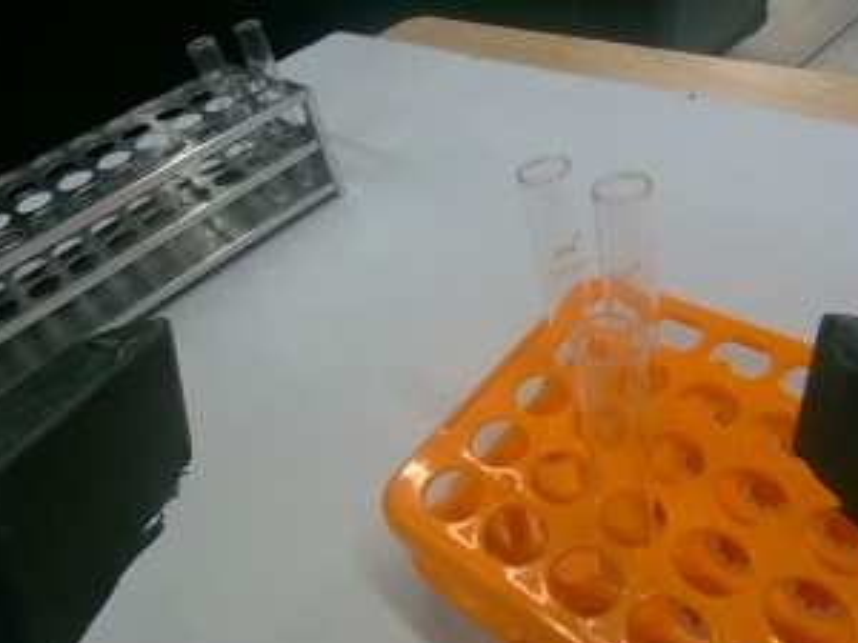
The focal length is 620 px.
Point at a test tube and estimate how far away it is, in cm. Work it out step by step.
Location: (544, 172)
Edge pixels: (541, 159), (567, 297)
Size in the image = sqrt((567 - 541)^2 + (297 - 159)^2) = 140 px
Actual size: about 4.2 cm
Depth = focal length * actual size / size in the image = 620 * 4.2 / 140 = 18.6 cm
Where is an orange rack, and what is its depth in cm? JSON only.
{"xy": [765, 598], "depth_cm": 14.7}
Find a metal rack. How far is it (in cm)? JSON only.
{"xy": [78, 252], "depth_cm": 33.8}
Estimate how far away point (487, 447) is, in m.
0.201
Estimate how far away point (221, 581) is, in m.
0.232
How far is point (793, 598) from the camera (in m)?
0.148
